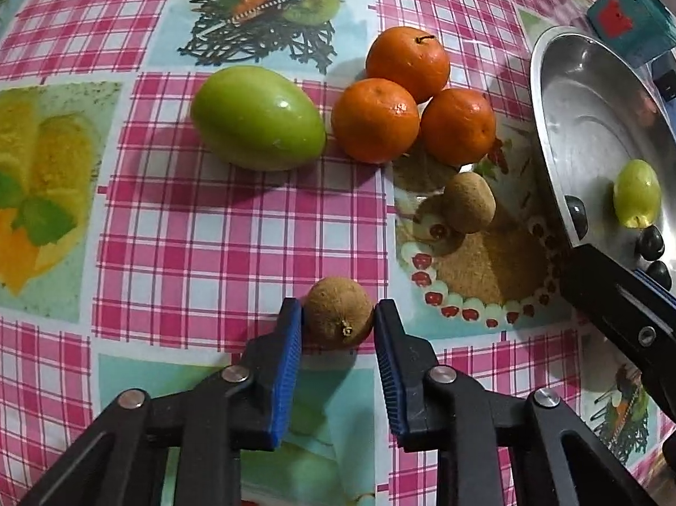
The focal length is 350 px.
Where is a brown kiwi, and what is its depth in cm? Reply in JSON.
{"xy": [338, 312], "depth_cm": 11.1}
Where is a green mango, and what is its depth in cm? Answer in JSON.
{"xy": [256, 117], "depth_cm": 11.5}
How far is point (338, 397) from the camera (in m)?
0.127
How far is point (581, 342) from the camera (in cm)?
16.0
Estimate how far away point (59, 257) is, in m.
0.115
